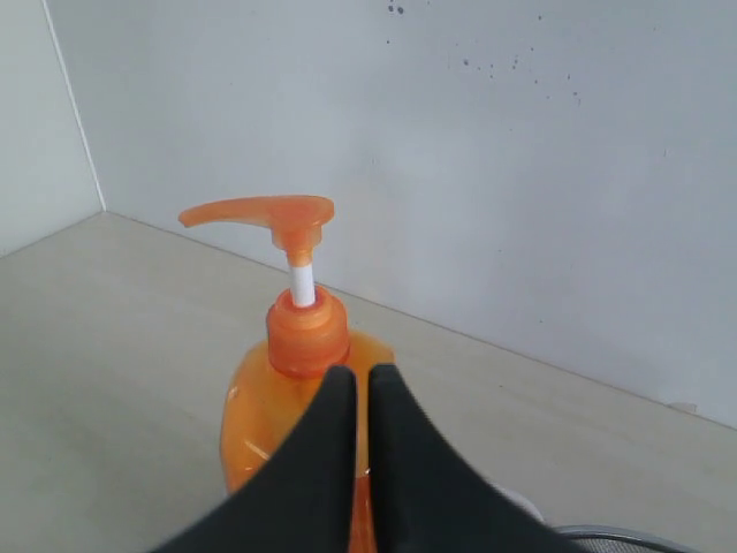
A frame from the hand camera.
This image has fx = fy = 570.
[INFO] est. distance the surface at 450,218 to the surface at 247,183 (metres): 0.269
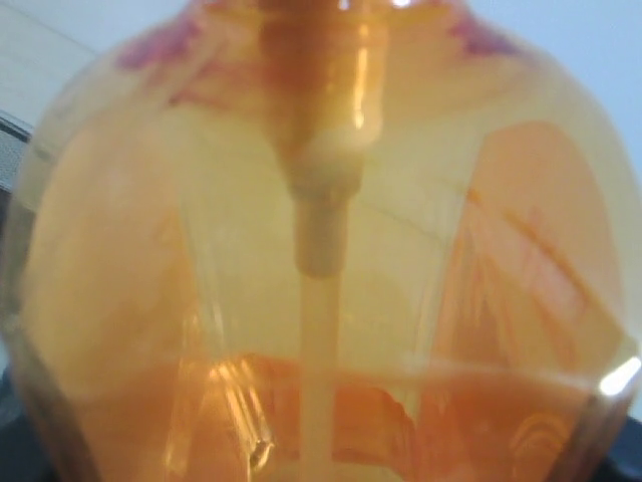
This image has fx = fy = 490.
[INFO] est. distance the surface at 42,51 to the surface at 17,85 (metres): 0.052
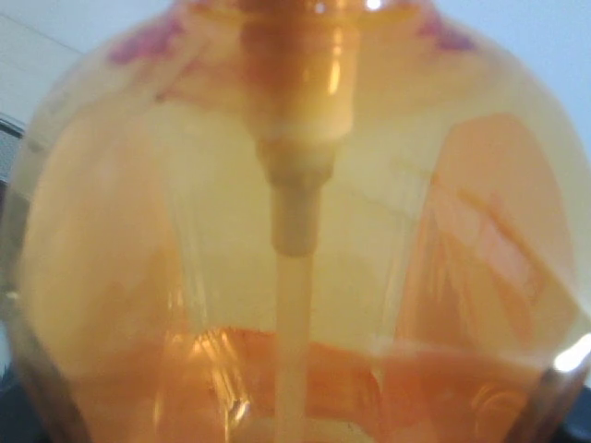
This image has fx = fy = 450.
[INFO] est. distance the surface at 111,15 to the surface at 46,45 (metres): 0.062
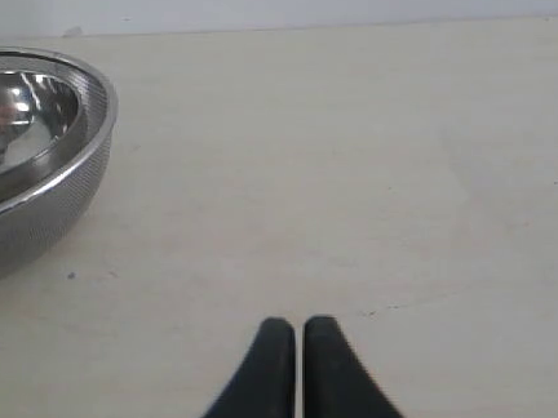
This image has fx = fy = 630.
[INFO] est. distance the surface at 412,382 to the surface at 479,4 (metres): 0.465
